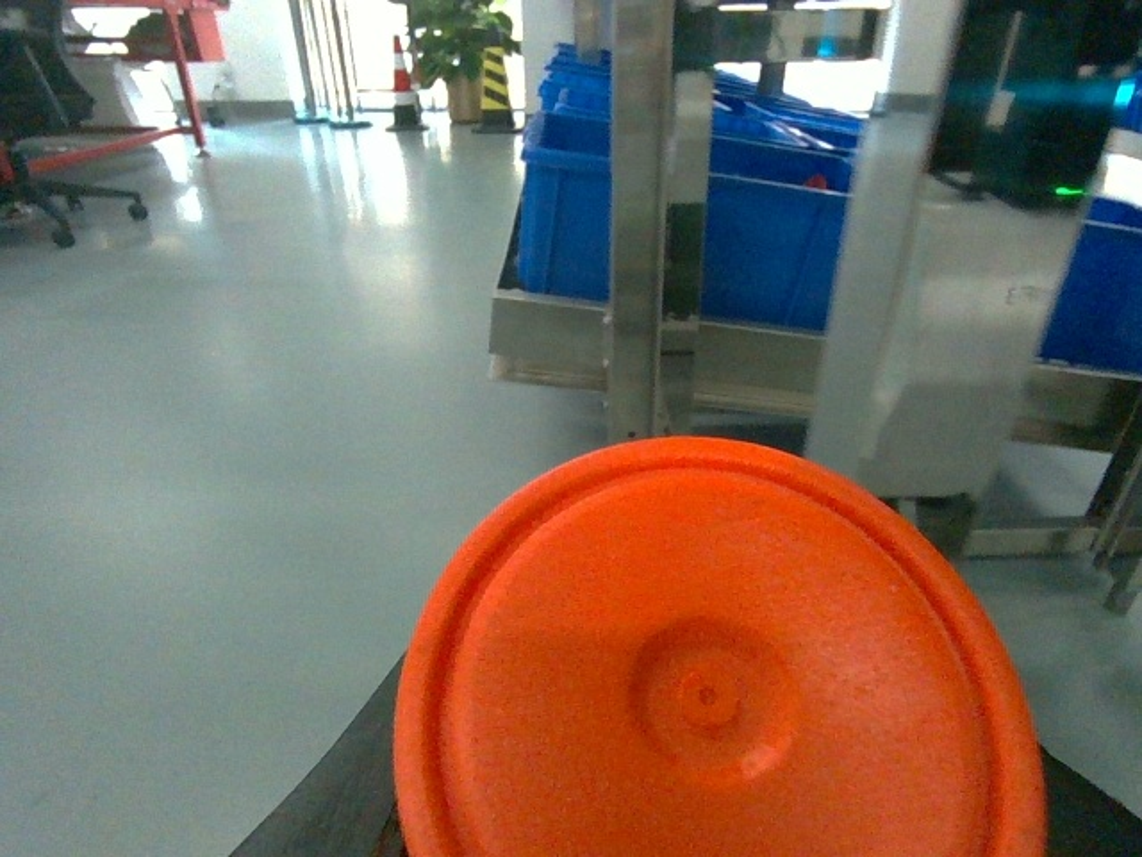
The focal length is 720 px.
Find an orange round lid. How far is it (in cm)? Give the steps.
Location: (691, 650)
Opposite edges: (411, 648), (1001, 648)
Apparent size = 1001 - 411 = 590 px
Physical size: about 5.4 cm
Distance = focal length * physical size / apparent size = 720 * 5.4 / 590 = 6.6 cm
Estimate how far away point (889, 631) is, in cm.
6.4
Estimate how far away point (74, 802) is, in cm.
67.0
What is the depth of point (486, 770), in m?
0.06
